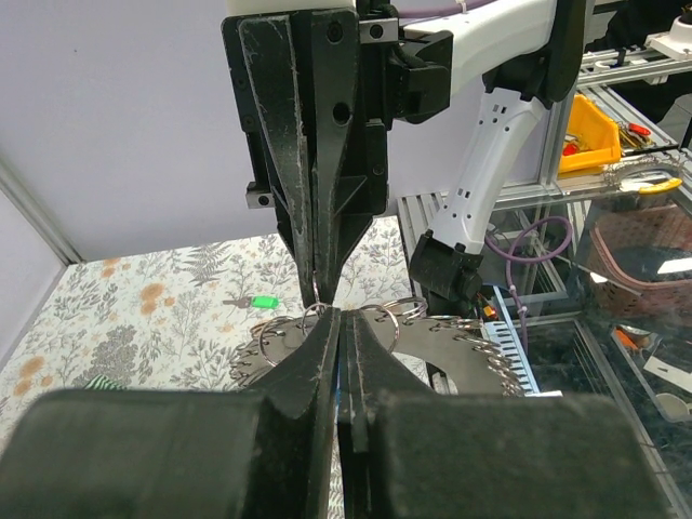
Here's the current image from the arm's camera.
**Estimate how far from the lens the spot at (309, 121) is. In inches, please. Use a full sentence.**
From the viewpoint of this photo, the spot at (309, 121) is 7.1 inches away.

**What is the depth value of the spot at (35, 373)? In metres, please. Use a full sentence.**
The spot at (35, 373) lies at roughly 0.690 metres from the camera.

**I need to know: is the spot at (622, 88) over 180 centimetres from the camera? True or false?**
False

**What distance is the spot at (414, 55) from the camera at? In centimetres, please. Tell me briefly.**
The spot at (414, 55) sits 29.9 centimetres from the camera.

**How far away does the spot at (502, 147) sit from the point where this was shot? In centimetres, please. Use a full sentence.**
In camera coordinates, the spot at (502, 147) has a depth of 49.6 centimetres.

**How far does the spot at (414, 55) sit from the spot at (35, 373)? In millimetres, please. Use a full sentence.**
The actual distance between the spot at (35, 373) and the spot at (414, 55) is close to 764 millimetres.

